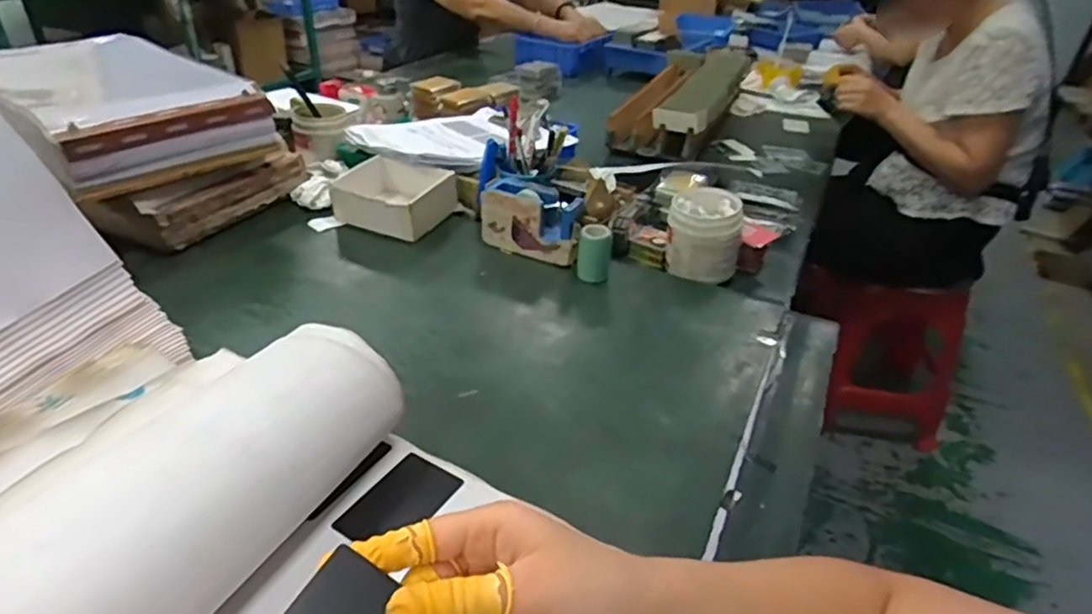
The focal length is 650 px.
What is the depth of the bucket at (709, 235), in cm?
88.0
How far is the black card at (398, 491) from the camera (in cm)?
47.6
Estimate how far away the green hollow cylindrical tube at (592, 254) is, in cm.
82.1
